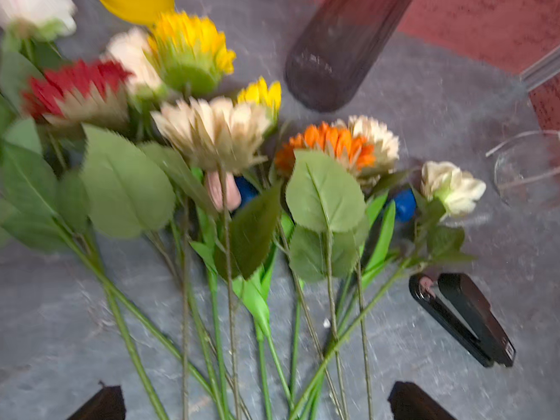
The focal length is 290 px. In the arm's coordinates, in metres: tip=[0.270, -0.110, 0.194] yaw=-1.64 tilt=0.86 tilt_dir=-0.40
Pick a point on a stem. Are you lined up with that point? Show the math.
Stem: at (223, 176)
Going straight down, the gripper lands at: (188, 364)
Offset right in the image ≈ 0.010 m
Offset up in the image ≈ 0.142 m
Image right, in the arm's axes = (cos(yaw), sin(yaw)) = (cos(-1.64), sin(-1.64)) = (-0.069, -0.998)
Image up, in the arm's axes = (-sin(yaw), cos(yaw)) = (0.998, -0.069)
Move = offset right * image right + offset up * image up = 0.010 * (-0.069, -0.998) + 0.142 * (0.998, -0.069) = (0.141, -0.020) m
Goal = tip + move = (0.270, -0.110) + (0.141, -0.020) = (0.411, -0.130) m
Length of the move = sqrt(0.141^2 + (-0.020)^2) = 0.142 m
Lined up (within 0.02 m)? 0.142 >= 0.02, so no
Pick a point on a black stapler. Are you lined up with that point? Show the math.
Black stapler: at (457, 304)
Going straight down, the gripper lands at: (188, 364)
Offset right in the image ≈ 0.303 m
Offset up in the image ≈ 0.054 m
Image right, in the arm's axes = (cos(yaw), sin(yaw)) = (cos(-1.64), sin(-1.64)) = (-0.069, -0.998)
Image up, in the arm's axes = (-sin(yaw), cos(yaw)) = (0.998, -0.069)
Move = offset right * image right + offset up * image up = 0.303 * (-0.069, -0.998) + 0.054 * (0.998, -0.069) = (0.033, -0.306) m
Goal = tip + move = (0.270, -0.110) + (0.033, -0.306) = (0.303, -0.416) m
Length of the move = sqrt(0.033^2 + (-0.306)^2) = 0.308 m
Lined up (within 0.02 m)? 0.308 >= 0.02, so no
